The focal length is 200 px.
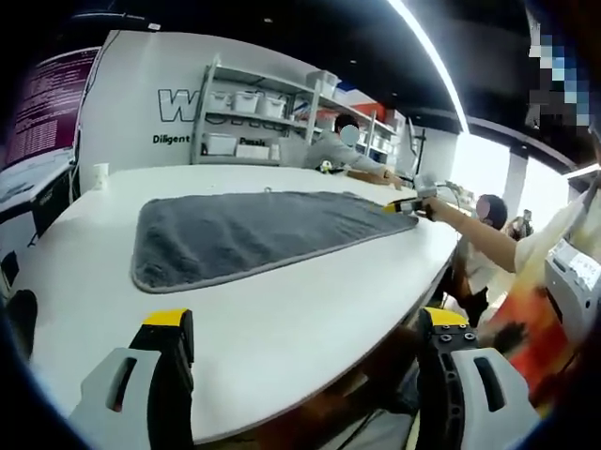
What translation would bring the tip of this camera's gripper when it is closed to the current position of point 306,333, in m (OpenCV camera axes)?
(0.005, 0.047, 0.036)

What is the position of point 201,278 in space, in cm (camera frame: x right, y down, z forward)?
(-11.1, 5.8, 18.9)

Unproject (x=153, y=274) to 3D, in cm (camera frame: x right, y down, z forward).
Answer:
(-16.7, 5.5, 16.9)

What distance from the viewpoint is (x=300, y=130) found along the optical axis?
3.141m

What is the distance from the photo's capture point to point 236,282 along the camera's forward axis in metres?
0.207

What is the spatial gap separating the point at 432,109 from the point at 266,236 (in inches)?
218.52

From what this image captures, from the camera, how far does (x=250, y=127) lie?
8.774 ft

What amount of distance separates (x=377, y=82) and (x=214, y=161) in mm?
3485

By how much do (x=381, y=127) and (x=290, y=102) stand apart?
7.153 ft

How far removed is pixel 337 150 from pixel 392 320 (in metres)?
1.535

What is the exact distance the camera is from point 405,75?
255.3cm

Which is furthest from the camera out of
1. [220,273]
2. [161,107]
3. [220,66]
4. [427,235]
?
[161,107]

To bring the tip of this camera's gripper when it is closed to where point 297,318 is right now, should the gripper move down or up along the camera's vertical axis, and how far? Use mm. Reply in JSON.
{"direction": "down", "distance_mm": 39}

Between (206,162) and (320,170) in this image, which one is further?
(206,162)

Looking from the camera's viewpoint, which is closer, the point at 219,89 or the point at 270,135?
the point at 219,89

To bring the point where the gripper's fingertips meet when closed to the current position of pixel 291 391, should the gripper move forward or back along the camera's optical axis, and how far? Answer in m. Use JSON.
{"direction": "back", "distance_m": 0.020}

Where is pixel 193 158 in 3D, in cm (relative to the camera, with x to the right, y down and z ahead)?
(-141.5, -84.6, 217.9)

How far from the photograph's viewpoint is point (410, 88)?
300.1cm

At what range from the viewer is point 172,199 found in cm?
39.2

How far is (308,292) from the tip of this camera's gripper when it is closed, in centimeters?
9.5

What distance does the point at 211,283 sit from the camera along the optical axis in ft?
0.629

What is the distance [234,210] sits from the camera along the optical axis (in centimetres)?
38.9

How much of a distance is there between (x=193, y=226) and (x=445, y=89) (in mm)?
4560

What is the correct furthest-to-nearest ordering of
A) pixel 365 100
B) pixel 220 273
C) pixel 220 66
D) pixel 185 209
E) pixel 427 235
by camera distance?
pixel 365 100 → pixel 220 66 → pixel 427 235 → pixel 185 209 → pixel 220 273

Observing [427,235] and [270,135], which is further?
[270,135]

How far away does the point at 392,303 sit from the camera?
21.2 centimetres

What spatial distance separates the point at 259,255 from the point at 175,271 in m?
0.112
